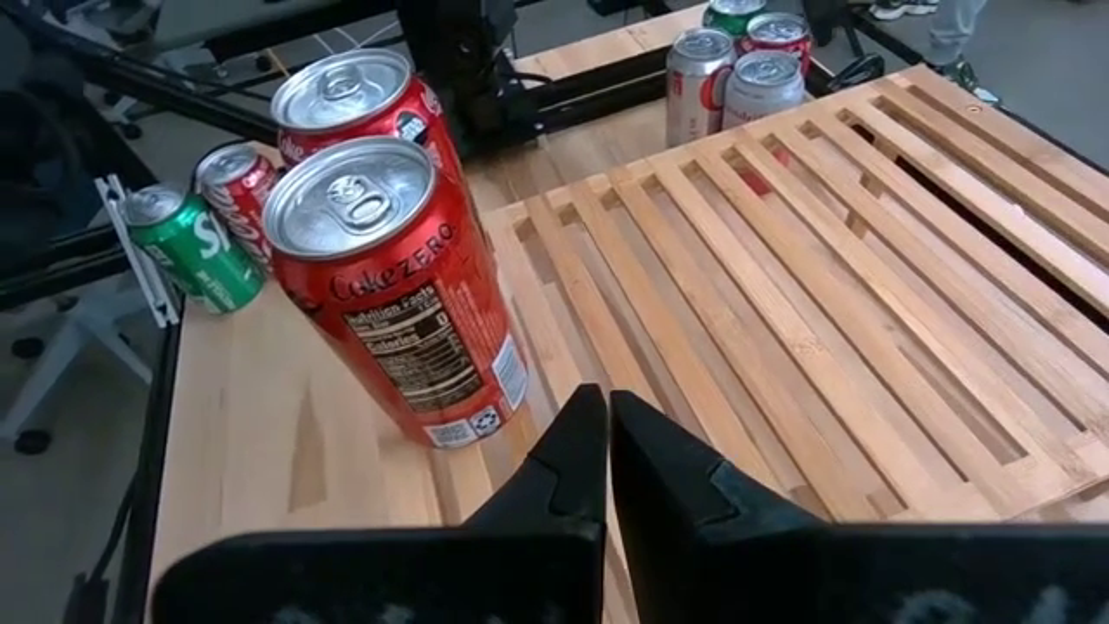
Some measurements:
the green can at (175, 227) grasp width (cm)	6.3
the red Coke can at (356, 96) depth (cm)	20.6
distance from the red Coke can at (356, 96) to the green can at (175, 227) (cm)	38.1
